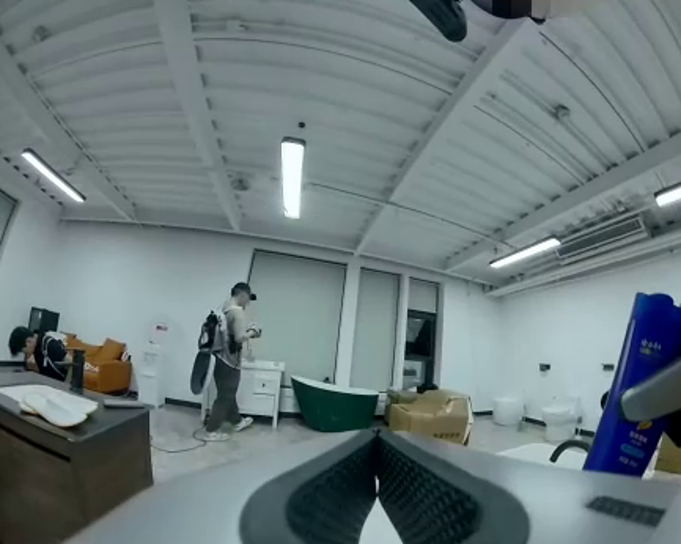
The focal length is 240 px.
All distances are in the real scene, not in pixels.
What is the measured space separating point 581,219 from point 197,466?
483.3 cm

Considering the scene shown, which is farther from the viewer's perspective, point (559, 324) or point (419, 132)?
point (559, 324)

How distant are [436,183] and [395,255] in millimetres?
1723

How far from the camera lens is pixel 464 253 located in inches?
142.08

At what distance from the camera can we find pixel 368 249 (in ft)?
12.803

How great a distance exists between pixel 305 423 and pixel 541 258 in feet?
14.801

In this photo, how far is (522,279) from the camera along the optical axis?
3624 mm

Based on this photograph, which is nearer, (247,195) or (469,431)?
(469,431)

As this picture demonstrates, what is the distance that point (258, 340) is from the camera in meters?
3.415

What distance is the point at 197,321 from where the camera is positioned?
3257 mm

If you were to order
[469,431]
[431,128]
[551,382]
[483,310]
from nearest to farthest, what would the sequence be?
[431,128] < [469,431] < [551,382] < [483,310]

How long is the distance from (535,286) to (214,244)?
18.523ft

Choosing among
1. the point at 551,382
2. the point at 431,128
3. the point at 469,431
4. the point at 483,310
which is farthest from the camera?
the point at 483,310

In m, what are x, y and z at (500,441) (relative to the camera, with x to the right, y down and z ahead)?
(2.066, 2.149, 2.147)

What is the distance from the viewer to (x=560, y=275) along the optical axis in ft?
9.204

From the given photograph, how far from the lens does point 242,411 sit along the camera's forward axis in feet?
8.497

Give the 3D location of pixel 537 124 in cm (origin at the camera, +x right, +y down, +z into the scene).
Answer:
(151.0, -127.5, 142.9)

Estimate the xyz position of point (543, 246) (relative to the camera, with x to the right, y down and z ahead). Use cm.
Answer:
(251.0, -43.0, 238.4)

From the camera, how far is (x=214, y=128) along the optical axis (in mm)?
2015

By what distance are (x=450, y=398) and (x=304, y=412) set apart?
1.862m

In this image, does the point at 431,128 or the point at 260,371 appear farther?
the point at 260,371

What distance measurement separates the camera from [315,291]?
12.583 ft

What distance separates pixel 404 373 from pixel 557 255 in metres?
3.124
